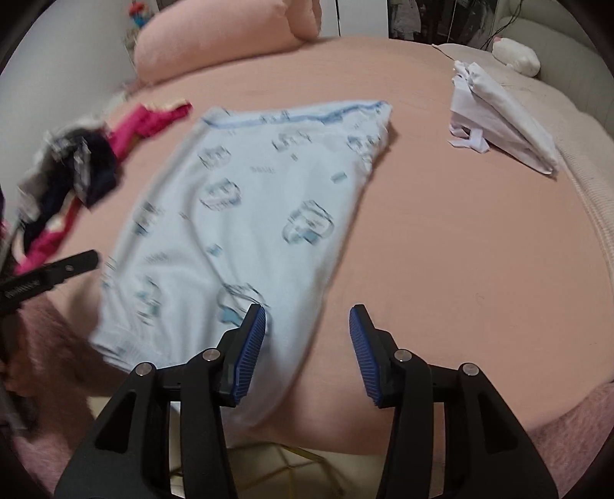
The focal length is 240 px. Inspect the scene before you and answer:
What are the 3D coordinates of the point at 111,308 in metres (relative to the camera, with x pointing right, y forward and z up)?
(-0.176, 0.155, -0.052)

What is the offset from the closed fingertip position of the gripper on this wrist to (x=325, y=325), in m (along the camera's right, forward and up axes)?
(0.011, 0.011, -0.009)

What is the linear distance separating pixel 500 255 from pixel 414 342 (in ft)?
0.357

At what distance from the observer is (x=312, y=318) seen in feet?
0.467

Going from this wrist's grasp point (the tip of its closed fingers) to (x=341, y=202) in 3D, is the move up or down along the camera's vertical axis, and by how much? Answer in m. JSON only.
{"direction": "up", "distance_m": 0.076}

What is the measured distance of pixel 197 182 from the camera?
230 millimetres

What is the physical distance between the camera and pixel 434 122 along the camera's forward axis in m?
0.253

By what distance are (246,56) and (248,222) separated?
80.2 cm

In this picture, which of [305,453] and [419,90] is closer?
[305,453]

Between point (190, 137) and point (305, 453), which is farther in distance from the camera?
point (190, 137)

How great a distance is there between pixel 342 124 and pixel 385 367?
256mm

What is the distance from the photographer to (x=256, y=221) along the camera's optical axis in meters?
0.187

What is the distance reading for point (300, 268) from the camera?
0.523 feet

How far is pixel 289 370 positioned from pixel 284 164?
0.606ft

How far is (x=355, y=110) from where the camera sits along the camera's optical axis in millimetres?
242

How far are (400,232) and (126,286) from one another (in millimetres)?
240

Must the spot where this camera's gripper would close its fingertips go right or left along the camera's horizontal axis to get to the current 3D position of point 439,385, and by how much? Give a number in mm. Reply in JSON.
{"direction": "right", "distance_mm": 47}

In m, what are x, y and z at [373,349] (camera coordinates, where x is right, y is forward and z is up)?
(0.027, 0.083, -0.038)

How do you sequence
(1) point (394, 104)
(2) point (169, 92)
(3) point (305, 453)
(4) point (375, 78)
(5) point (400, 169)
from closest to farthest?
(3) point (305, 453), (5) point (400, 169), (1) point (394, 104), (4) point (375, 78), (2) point (169, 92)

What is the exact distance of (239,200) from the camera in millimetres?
204

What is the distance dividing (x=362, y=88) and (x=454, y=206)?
0.292 meters

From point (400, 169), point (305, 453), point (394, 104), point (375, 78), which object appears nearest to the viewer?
point (305, 453)

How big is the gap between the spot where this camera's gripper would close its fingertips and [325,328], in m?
0.019

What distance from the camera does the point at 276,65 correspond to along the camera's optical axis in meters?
0.493

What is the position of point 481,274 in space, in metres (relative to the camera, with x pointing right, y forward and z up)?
(0.132, 0.140, -0.017)

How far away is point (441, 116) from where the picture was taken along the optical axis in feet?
0.858
